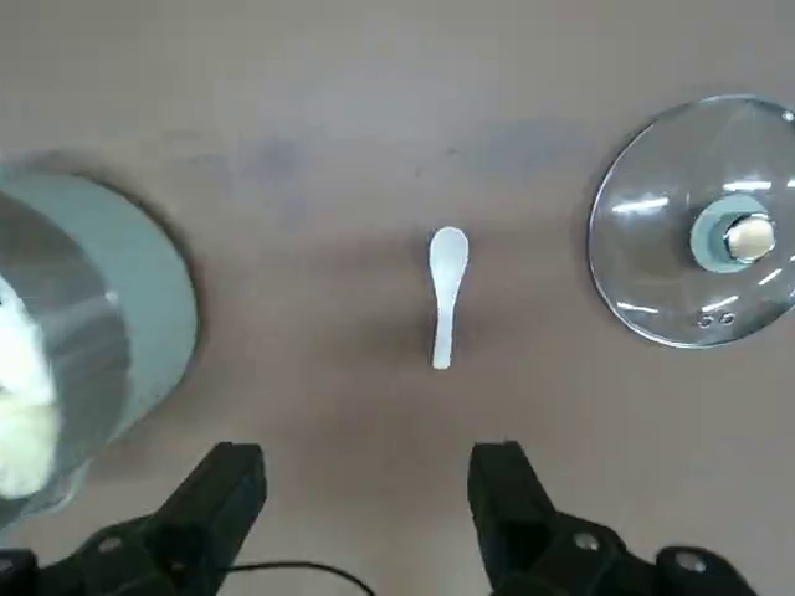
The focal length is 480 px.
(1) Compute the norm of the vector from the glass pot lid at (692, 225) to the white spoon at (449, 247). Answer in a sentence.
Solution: distance from the glass pot lid at (692, 225) to the white spoon at (449, 247) is roughly 9 inches
